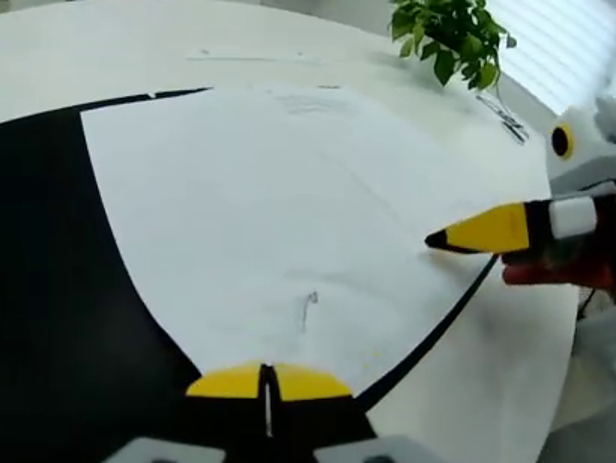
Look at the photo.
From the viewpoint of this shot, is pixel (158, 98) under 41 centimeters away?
Yep
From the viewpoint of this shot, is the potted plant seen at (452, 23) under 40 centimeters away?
Nope
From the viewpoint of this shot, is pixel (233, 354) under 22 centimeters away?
Yep
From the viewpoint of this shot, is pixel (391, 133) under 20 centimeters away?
Nope
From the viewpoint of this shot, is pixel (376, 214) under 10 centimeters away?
Nope
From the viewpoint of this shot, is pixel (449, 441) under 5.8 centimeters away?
Nope
